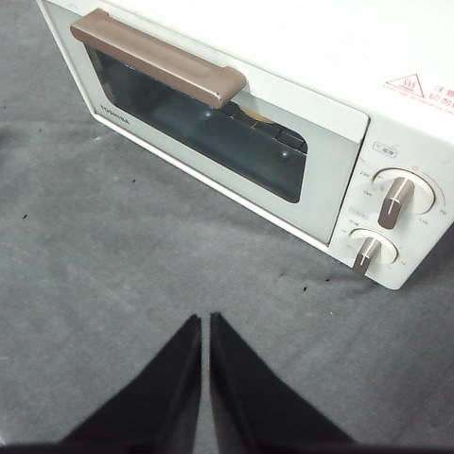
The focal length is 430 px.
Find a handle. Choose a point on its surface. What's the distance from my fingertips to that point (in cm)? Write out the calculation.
Where the fingertips would meet: pixel (206, 328), depth: about 12.3 cm
Handle: pixel (213, 84), depth: about 26.3 cm
Ahead = object depth - fingertip depth = 26.3 - 12.3 = 14.0 cm
Right of the fingertips: about 0.5 cm
Down from the fingertips: about -11.7 cm
Straight-line distance = sqrt(ahead^2 + right^2 + down^2) = sqrt(14.0^2 + 0.5^2 + (-11.7)^2) = 18.3 cm
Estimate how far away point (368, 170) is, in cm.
26.1
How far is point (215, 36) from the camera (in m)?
0.265
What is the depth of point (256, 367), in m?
0.090
